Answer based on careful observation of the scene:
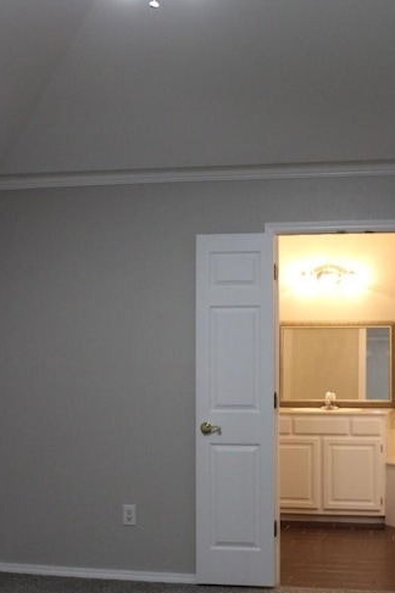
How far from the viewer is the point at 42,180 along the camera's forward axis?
581 cm

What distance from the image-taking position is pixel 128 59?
4.95 m

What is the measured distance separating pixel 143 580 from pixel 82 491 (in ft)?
2.21

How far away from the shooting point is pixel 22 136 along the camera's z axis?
5.56 metres

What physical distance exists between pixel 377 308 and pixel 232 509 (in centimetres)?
318

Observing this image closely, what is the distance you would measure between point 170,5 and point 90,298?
77.4 inches

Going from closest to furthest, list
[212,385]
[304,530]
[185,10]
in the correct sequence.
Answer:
[185,10]
[212,385]
[304,530]

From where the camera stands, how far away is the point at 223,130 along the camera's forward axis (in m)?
5.25

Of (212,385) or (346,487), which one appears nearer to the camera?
(212,385)

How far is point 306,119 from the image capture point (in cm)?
510

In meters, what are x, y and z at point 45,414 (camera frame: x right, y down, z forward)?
(-0.96, 0.76, 5.73)

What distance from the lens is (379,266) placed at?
7.94 m

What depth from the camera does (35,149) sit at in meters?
5.59

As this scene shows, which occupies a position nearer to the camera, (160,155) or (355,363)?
(160,155)

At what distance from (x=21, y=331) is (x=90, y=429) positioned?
78 centimetres

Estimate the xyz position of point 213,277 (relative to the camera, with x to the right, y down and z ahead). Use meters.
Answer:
(0.10, -0.12, 5.41)

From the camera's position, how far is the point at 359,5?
14.5ft

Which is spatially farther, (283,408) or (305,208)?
(283,408)

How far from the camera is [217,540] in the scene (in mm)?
5313

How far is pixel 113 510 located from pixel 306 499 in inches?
91.3

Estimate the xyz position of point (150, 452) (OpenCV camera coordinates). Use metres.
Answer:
(-0.29, 0.97, 5.55)

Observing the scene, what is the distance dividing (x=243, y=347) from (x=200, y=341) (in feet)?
0.87

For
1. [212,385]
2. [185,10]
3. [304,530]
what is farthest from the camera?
[304,530]
